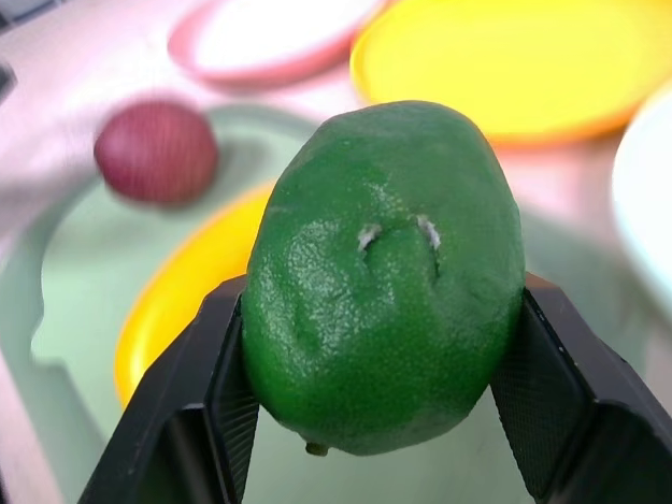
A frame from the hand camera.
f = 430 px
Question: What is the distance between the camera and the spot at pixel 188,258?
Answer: ~185 millimeters

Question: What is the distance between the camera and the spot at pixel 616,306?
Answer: ~151 millimeters

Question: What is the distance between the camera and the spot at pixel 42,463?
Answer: ~168 millimeters

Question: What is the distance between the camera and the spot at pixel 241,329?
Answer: ~73 millimeters

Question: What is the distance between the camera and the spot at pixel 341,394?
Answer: ~63 millimeters

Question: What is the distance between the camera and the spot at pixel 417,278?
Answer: ~64 millimeters

